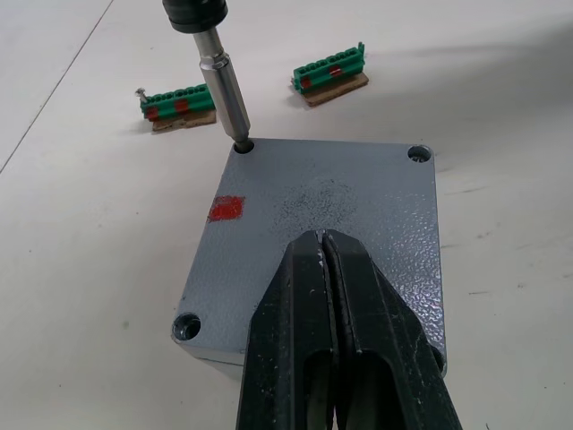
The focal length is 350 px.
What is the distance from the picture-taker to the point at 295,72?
20.6cm

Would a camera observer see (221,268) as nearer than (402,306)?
No

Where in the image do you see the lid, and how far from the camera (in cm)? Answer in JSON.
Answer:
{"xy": [340, 215], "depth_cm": 11.0}

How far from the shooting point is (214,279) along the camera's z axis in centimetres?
10.1

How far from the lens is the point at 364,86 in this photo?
22.4 centimetres

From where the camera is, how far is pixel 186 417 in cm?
11.3

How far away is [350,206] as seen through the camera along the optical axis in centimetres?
11.1

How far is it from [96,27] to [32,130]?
0.13 metres

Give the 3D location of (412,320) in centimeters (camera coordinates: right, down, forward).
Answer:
(2.3, 1.9, 6.4)

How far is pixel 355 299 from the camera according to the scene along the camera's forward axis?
65 mm

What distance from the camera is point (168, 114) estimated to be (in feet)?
0.69

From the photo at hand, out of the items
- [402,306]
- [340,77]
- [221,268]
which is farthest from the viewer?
[340,77]

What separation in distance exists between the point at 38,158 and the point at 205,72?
6.79 inches

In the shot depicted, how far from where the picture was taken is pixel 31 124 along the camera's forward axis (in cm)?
23.8

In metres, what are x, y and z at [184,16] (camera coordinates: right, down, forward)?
(-0.025, -0.049, 0.086)

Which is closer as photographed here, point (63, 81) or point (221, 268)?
point (221, 268)

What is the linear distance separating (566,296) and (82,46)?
366mm
